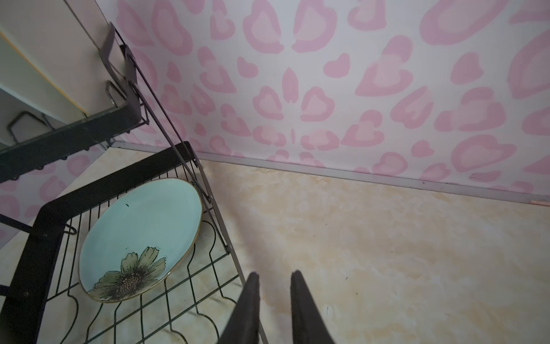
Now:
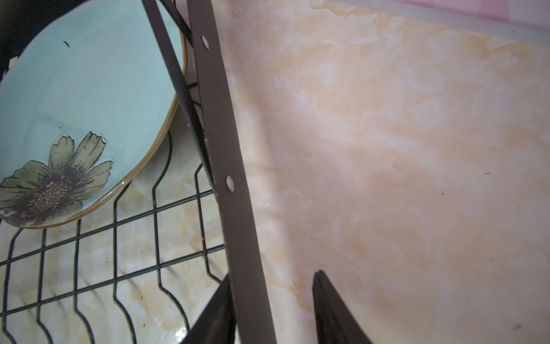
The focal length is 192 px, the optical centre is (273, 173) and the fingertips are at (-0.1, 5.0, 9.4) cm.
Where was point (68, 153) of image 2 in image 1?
[134, 261]
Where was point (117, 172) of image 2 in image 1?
[170, 260]
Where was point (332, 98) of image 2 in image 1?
[266, 207]
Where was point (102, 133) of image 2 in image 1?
[156, 245]
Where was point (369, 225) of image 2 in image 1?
[290, 257]
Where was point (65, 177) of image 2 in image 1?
[134, 273]
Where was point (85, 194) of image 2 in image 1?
[153, 276]
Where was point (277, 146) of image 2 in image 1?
[245, 232]
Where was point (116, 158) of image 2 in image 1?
[167, 255]
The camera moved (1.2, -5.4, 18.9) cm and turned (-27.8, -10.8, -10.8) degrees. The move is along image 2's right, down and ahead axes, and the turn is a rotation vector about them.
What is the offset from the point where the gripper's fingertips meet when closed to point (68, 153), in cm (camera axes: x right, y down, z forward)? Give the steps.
Match in image 1: (134, 261)
Lens distortion: small
With the camera's turn undone = (134, 261) rotated by (27.8, 10.8, 10.8) degrees = (186, 139)
Shift in x = 186 - 68 = 118 px
Pixels from centre = 186 - 273 = -87 px
Depth = (focal length * move right - pixels from centre * move ahead) / shift = (192 * 1.2 - (-87) * 18.9) / 118 = (230.4 - (-1644.3)) / 118 = 1874.7 / 118 = 15.9 cm
Right of the camera = (x - centre x) * depth / focal length = (68 - 273) * 15.9 / 192 = -17.0 cm
Down from the camera = (y - centre y) * depth / focal length = (153 - 173) * 15.9 / 192 = -1.7 cm
Offset = (right, down, depth) - fingertips = (-17.0, -1.7, 15.9) - (-0.1, 5.0, 9.4) = (-16.9, -6.7, 6.5) cm
Between the fingers? no
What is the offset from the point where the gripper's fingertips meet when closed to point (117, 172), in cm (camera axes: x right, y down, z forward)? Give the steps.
Match in image 1: (170, 260)
Lens distortion: small
With the camera's turn undone = (170, 260) rotated by (27.8, 10.8, 10.8) degrees = (214, 145)
Shift in x = 214 - 117 = 97 px
Pixels from centre = 214 - 273 = -59 px
Depth = (focal length * move right - pixels from centre * move ahead) / shift = (192 * 1.2 - (-59) * 18.9) / 97 = (230.4 - (-1115.1)) / 97 = 1345.5 / 97 = 13.9 cm
Right of the camera = (x - centre x) * depth / focal length = (117 - 273) * 13.9 / 192 = -11.3 cm
Down from the camera = (y - centre y) * depth / focal length = (172 - 173) * 13.9 / 192 = -0.1 cm
Offset = (right, down, depth) - fingertips = (-11.3, -0.1, 13.9) - (-0.1, 5.0, 9.4) = (-11.2, -5.1, 4.5) cm
Between the fingers? no
